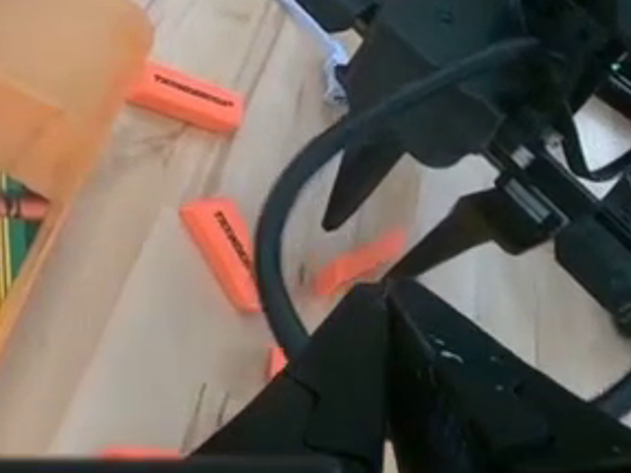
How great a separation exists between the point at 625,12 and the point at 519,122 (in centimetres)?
6.6

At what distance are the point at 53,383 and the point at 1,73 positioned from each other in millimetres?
139

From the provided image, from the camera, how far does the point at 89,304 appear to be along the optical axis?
280 mm

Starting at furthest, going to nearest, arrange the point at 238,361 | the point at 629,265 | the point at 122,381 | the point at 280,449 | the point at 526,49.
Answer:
the point at 238,361 > the point at 122,381 > the point at 629,265 > the point at 526,49 > the point at 280,449

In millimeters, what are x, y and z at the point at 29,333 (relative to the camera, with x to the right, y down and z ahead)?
(-104, 35, 262)

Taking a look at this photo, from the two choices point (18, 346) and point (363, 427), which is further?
point (18, 346)

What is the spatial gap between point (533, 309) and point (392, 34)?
251mm

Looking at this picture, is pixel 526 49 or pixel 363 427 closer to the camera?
pixel 363 427

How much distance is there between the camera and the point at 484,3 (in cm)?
23.6

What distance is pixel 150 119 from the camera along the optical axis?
0.342m

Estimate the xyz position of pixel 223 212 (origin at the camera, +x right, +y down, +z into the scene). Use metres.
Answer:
(-0.042, -0.011, 0.323)

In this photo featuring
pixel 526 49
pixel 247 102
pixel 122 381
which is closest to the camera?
pixel 526 49

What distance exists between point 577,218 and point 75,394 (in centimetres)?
18.9

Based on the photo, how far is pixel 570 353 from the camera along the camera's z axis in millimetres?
416

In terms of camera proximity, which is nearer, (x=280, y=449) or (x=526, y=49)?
(x=280, y=449)

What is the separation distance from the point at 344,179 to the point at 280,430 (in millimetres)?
258

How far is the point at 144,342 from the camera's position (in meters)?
0.284

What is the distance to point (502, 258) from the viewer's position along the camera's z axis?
42.8 cm

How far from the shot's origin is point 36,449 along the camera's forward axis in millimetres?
244

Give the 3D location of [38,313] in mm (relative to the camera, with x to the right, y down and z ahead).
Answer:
(-103, 28, 268)

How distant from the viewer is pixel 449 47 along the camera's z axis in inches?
8.55

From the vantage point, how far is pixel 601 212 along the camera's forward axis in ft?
0.826

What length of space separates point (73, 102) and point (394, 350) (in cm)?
26.0
